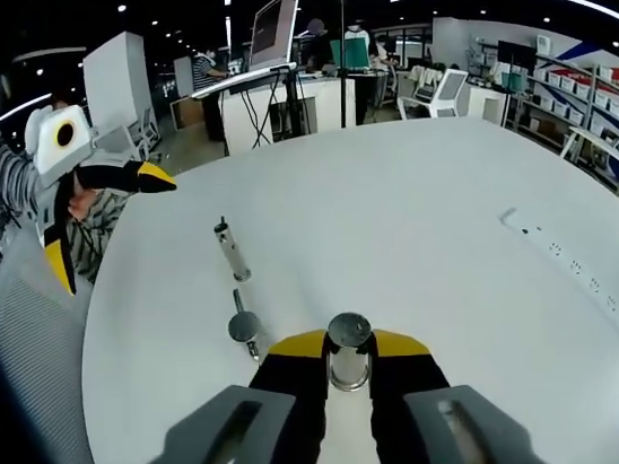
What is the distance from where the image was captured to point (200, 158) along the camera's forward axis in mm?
2808

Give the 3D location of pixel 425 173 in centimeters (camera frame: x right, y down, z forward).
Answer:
(19.4, -9.9, 36.2)

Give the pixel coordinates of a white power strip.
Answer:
[570, 260]

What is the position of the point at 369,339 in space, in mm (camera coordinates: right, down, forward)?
(26, 48, 97)

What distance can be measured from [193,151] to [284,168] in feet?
10.871

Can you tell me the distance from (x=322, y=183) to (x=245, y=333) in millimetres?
281

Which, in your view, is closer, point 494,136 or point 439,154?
point 439,154

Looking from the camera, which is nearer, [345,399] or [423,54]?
[345,399]

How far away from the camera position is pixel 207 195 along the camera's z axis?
0.376 meters

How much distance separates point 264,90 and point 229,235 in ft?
6.199

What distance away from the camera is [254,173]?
41.7 centimetres

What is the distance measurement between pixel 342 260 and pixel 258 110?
1.899 meters

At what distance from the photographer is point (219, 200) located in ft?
1.180

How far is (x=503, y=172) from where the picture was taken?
352mm

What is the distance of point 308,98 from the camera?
71.64 inches

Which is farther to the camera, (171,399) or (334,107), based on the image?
(334,107)

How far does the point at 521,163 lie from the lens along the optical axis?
0.384 metres

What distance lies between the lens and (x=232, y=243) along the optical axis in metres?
0.202
